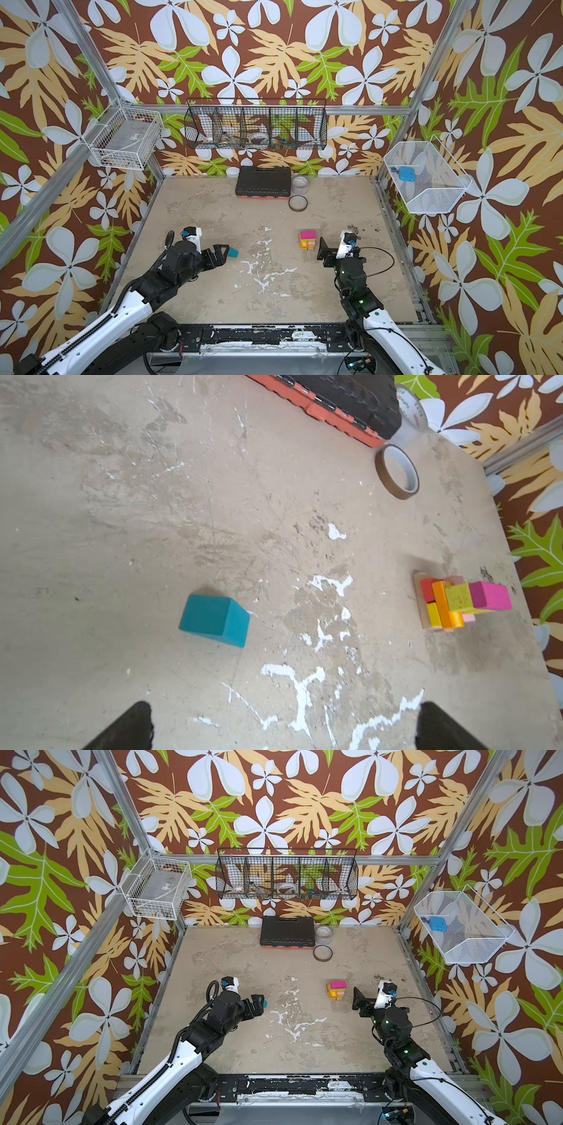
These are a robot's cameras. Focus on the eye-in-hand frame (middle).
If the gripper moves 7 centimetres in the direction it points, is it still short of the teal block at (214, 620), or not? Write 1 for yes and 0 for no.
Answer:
1
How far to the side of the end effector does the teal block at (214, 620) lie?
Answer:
Left by 5.3 centimetres
